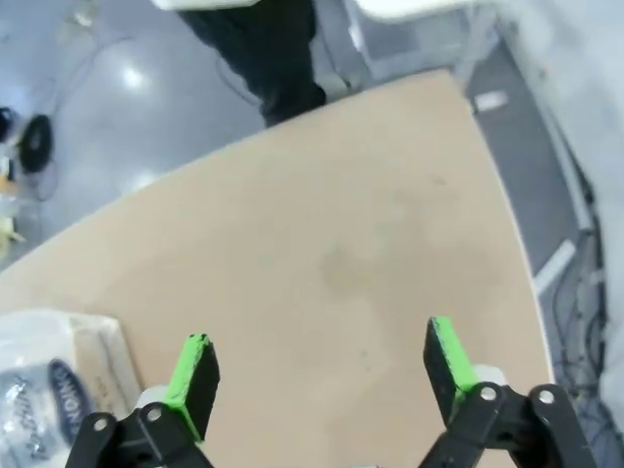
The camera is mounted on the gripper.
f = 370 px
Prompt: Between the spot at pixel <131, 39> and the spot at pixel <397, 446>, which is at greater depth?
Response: the spot at pixel <131, 39>

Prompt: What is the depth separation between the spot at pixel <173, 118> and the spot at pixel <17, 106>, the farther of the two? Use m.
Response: 0.46 meters

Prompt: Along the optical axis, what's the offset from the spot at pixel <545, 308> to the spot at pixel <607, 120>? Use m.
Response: -0.29 meters

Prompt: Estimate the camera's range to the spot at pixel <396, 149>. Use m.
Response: 0.44 meters

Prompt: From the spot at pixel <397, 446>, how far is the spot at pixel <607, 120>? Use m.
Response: 1.23 meters

